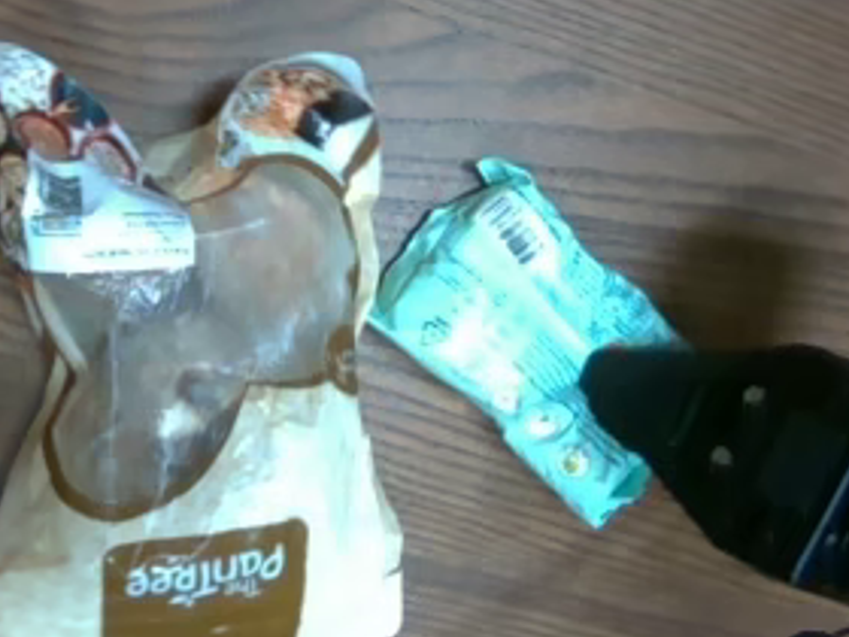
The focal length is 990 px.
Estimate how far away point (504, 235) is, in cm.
34.6
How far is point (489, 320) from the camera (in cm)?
34.6
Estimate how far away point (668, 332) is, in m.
0.367
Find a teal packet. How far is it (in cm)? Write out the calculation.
Position in the image: (501, 304)
Edge pixels: (484, 407), (610, 271)
Size in the image = sqrt((610 - 484)^2 + (407 - 271)^2) = 185 px
Real size: about 6.7 cm
Depth = focal length * real size / size in the image = 990 * 6.7 / 185 = 35.9 cm
